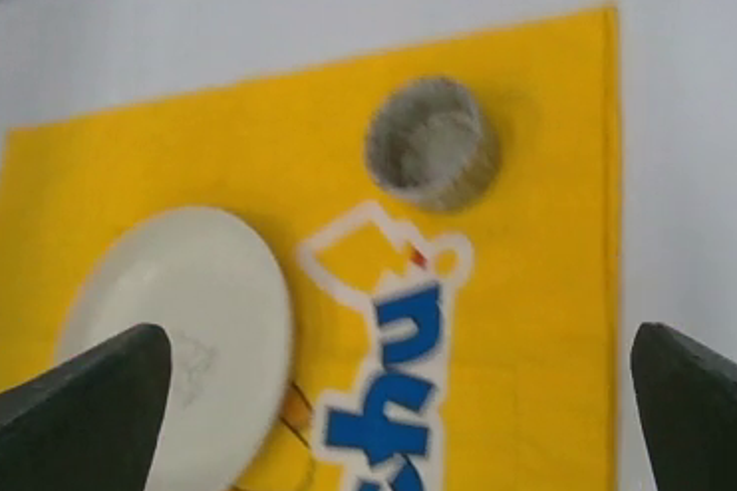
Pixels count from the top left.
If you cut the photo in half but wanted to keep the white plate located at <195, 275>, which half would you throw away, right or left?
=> Right
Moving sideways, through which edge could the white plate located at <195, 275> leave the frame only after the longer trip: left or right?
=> Right
